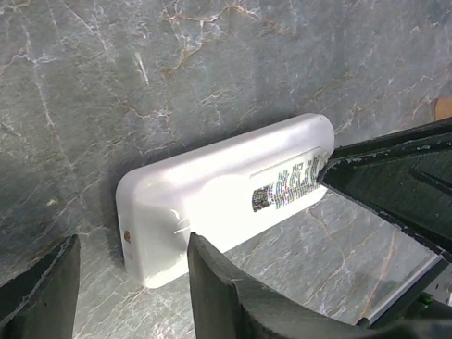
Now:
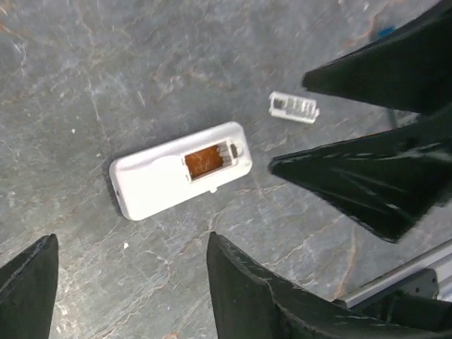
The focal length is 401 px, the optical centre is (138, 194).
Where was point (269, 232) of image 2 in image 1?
[308, 261]
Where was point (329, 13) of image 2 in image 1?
out of view
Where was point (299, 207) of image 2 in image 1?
[348, 218]
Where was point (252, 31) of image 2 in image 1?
out of view
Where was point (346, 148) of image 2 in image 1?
moved
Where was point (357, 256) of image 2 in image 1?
[393, 259]
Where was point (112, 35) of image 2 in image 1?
out of view
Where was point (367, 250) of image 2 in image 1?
[402, 251]
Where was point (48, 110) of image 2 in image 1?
out of view
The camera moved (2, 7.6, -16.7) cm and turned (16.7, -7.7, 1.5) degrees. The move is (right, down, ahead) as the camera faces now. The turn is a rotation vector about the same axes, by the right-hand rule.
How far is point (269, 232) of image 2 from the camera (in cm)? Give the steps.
Same point in image 1: (308, 261)
Lens distortion: small
Without the rotation = (308, 261) rotated by (-16.7, 7.7, -1.5) degrees = (402, 396)
Disparity in y = 396 - 232 = 164 px
Pixels from centre = 396 - 194 = 202 px
Depth = (focal length · move down - pixels from centre · move ahead) / disparity = (401 · 7.6 - 202 · (-16.7)) / 164 = (3047.6 - (-3373.4)) / 164 = 6421 / 164 = 39.2 cm
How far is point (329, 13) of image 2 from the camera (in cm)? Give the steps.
Same point in image 1: out of view, so can't triangulate
Estimated depth ≈ 44.2 cm
